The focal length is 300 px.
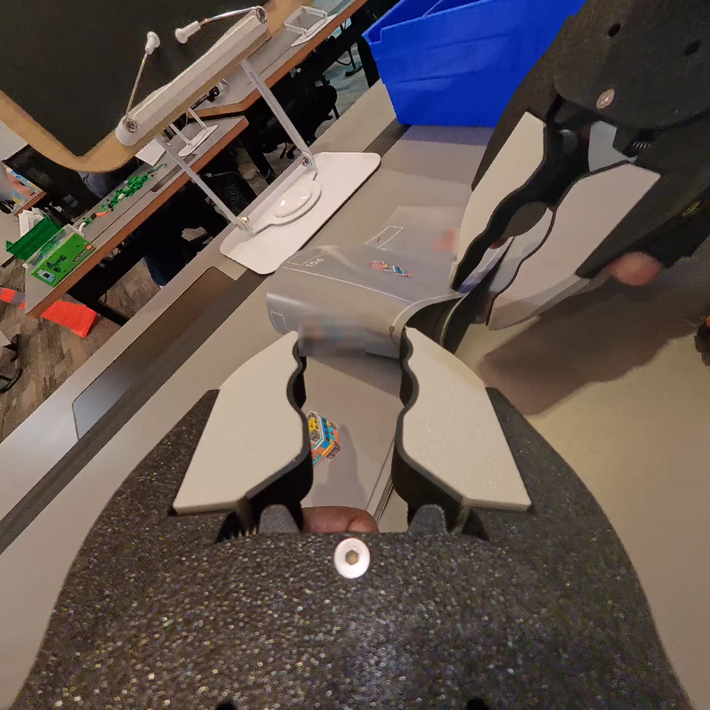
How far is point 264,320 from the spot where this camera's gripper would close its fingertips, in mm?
199

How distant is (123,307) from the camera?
2.620 m

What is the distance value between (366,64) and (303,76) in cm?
62.8

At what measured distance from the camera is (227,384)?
0.095 metres

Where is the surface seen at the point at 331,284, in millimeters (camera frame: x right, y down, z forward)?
(-15, -44, 184)

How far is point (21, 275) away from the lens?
16.077ft

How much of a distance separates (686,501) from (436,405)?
0.140m

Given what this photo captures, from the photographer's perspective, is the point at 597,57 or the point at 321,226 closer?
the point at 597,57

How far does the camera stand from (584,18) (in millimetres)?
119

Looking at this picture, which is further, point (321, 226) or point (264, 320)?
point (321, 226)

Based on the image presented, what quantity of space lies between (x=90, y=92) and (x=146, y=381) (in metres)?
0.288

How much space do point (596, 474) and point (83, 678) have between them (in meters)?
0.191

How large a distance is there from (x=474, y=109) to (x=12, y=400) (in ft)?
12.587

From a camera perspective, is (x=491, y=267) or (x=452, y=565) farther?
(x=491, y=267)

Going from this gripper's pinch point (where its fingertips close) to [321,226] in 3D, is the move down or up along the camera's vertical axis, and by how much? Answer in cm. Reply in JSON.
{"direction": "up", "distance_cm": 14.8}

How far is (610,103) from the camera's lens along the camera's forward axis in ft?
0.376

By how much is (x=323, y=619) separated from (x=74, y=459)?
421 mm

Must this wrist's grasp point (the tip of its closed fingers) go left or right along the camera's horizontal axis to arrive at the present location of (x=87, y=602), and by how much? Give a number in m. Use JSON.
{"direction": "left", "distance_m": 0.043}

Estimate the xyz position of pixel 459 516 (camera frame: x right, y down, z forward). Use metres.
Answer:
(0.022, 0.035, 0.064)

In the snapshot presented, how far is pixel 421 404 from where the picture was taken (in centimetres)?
8.7

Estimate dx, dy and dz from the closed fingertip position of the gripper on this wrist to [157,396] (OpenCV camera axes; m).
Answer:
(-0.214, 0.054, 0.180)

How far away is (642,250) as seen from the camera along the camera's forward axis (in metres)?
0.123

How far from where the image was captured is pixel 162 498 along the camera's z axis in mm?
63

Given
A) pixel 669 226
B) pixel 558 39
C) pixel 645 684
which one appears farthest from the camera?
pixel 558 39

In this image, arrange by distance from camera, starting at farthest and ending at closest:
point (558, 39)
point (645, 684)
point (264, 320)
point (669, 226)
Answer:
point (264, 320) > point (558, 39) > point (669, 226) > point (645, 684)

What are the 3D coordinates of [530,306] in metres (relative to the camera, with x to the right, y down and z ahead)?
(0.091, -0.025, 0.154)

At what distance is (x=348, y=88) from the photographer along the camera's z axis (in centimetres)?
299.6
